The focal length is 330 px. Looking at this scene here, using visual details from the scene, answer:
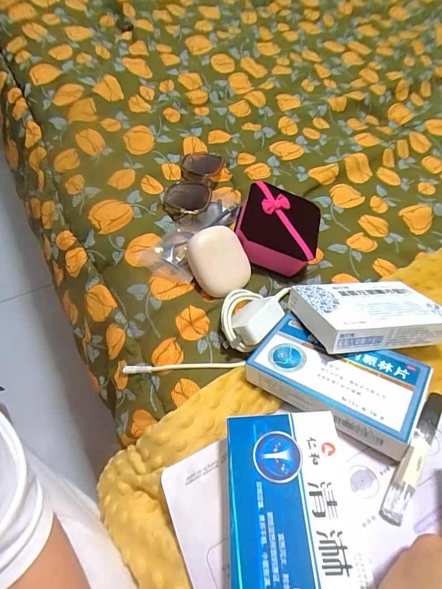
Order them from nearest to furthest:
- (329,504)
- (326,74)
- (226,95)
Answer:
(329,504) → (226,95) → (326,74)

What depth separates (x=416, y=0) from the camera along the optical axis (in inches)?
34.08

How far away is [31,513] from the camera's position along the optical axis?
0.647 feet

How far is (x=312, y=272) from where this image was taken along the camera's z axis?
408 millimetres

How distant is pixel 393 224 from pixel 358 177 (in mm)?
97

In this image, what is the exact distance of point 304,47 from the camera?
68.6 cm

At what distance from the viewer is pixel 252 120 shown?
0.55 meters

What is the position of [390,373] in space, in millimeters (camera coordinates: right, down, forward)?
(141, 66, 270)

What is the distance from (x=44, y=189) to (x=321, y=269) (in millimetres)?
390

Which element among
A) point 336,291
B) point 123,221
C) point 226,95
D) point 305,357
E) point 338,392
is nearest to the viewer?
point 338,392

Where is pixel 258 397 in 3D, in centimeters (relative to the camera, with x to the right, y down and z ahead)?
(3.4, 9.4, 29.8)

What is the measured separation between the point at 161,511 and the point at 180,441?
5.7cm

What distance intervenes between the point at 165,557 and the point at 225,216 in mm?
353

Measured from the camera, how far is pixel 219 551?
8.71 inches

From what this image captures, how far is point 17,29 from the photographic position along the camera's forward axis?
567mm

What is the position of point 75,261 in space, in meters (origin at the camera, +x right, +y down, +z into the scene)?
(-0.179, -0.041, 0.401)

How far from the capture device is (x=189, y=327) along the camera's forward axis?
1.133 ft

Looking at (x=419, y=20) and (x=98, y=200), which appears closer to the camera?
(x=98, y=200)

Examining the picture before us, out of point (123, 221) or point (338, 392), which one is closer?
point (338, 392)

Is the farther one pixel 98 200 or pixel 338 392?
pixel 98 200

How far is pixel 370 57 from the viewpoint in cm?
68.8

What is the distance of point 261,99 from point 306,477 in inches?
22.51

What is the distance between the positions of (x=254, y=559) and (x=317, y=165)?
48.3 centimetres
